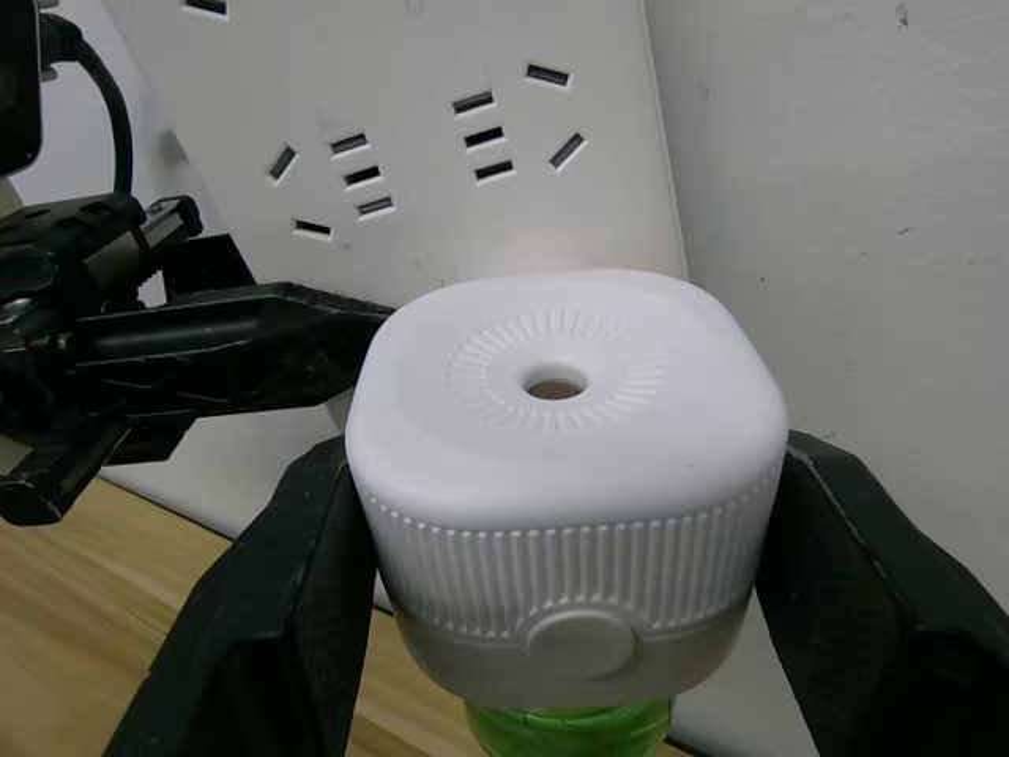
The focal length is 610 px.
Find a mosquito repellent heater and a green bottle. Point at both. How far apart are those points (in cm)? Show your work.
Mosquito repellent heater: pixel (565, 475), depth ≈ 6.7 cm
Green bottle: pixel (568, 732), depth ≈ 9.3 cm
Gap across the image ≈ 4.5 cm
Depth gap = 9.3 − 6.7 = 2.6 cm
Distance = √(gap across the image² + depth gap²) = √(4.5² + 2.6²) = 5.2 cm
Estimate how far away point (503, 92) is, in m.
0.101
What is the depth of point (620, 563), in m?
0.068
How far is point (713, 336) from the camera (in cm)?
8.8
